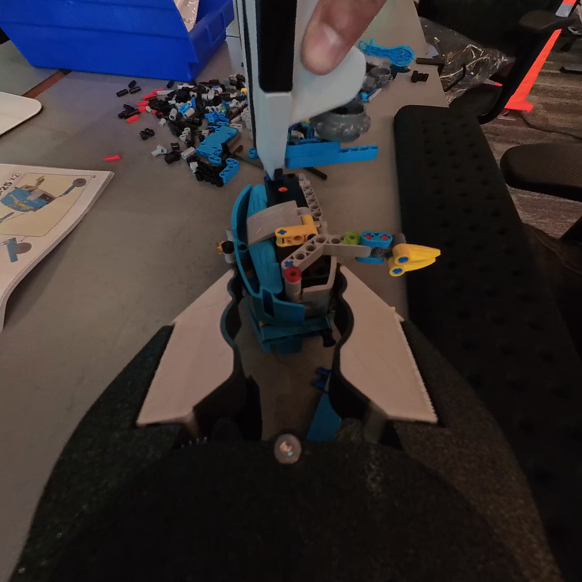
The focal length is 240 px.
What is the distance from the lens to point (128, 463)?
52mm

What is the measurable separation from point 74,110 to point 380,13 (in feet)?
2.256

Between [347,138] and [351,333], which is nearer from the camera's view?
[351,333]

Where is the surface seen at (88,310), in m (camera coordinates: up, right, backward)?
(-0.015, -0.155, -0.187)

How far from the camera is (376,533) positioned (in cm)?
4.1

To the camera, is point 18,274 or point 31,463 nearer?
point 31,463

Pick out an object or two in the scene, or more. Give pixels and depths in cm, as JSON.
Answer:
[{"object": "blue storage bin", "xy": [104, 34], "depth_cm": 33.5}, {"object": "grey table", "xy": [126, 267], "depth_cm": 20.7}, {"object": "open instruction booklet", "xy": [38, 214], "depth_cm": 22.8}]

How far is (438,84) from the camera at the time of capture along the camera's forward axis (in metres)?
0.388

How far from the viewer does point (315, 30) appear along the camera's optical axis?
105 millimetres

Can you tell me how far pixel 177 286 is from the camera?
0.199 metres

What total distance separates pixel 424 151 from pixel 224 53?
0.410 m

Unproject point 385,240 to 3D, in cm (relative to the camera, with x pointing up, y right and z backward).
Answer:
(2.5, 4.7, -12.1)

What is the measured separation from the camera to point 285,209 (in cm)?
14.4

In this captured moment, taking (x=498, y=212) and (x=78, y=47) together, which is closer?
(x=498, y=212)

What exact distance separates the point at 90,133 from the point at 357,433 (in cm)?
42.7

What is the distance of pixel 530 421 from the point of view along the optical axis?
0.136 metres

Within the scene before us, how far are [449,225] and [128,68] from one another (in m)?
0.500

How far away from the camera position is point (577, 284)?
24.1cm
